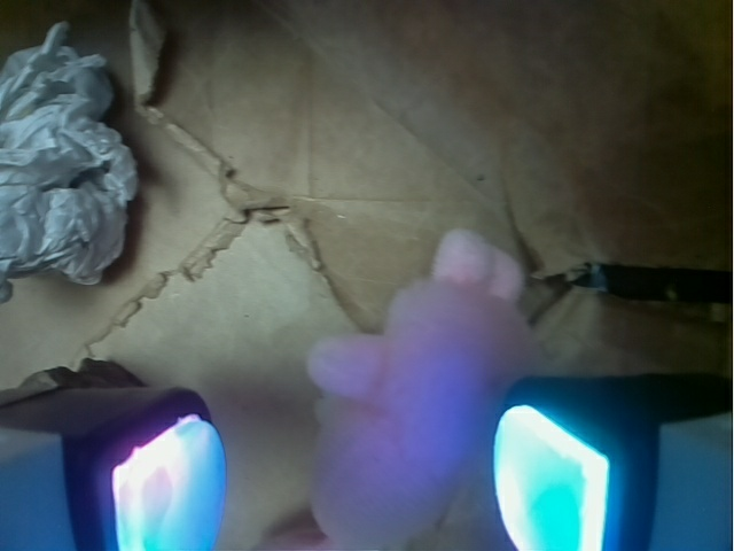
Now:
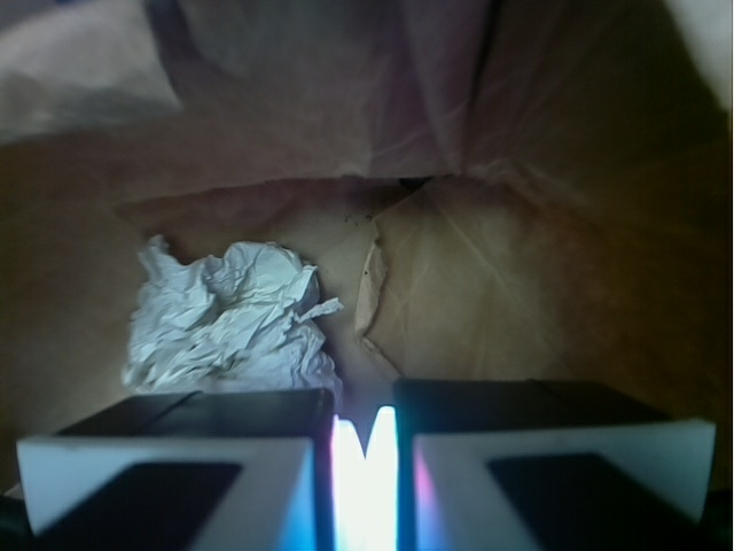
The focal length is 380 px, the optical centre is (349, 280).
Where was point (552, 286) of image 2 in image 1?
[373, 41]
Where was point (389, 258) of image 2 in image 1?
[180, 35]
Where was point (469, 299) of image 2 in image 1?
[284, 71]
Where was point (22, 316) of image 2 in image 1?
out of view
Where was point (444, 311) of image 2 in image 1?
[255, 86]
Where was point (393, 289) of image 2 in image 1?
[190, 67]
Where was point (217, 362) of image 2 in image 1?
out of view
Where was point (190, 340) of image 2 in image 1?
out of view
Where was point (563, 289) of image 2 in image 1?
[385, 42]
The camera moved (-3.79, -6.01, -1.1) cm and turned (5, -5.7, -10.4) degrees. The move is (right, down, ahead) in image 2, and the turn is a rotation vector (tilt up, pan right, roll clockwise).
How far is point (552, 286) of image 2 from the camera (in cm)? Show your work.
In image 1: (373, 41)
Lens distortion: too large to triangulate
Estimated depth ≈ 12.5 cm
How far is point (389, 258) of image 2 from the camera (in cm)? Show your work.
In image 1: (180, 35)
Lens distortion: too large to triangulate
Estimated depth ≈ 12.3 cm
